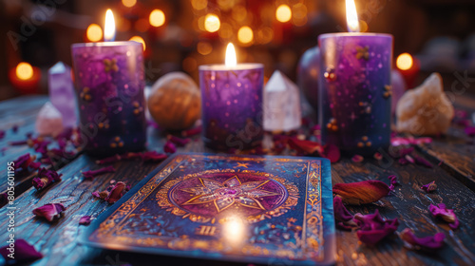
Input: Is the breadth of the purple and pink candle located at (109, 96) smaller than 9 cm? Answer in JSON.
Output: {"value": true}
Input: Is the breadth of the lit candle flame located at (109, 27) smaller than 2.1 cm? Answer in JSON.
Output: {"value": true}
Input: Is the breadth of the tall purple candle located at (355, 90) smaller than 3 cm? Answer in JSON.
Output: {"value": false}
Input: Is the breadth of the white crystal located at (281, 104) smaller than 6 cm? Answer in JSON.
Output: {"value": true}
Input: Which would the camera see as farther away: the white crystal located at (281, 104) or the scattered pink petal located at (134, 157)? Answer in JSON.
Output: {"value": "white crystal"}
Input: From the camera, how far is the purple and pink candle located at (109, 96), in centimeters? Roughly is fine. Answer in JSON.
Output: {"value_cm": 41}
